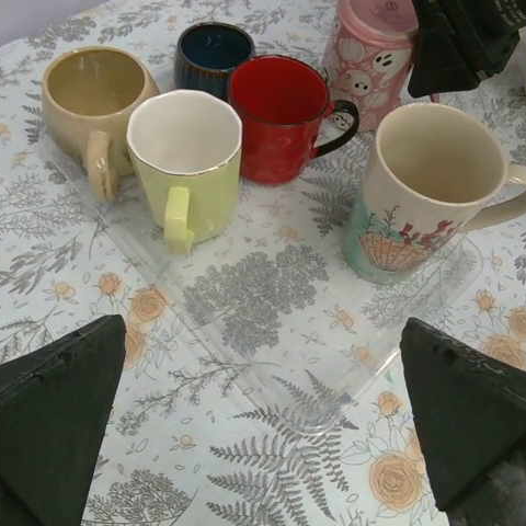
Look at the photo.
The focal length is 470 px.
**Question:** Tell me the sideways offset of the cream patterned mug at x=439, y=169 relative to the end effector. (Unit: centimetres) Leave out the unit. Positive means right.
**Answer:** 13.7

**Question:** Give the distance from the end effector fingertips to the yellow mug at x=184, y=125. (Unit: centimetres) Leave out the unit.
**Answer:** 26.0

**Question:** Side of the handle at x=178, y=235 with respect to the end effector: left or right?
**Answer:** left

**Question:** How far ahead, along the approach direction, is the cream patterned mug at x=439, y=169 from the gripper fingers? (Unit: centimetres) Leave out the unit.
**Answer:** 21.2

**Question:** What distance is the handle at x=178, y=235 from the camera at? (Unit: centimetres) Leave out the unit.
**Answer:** 32.2

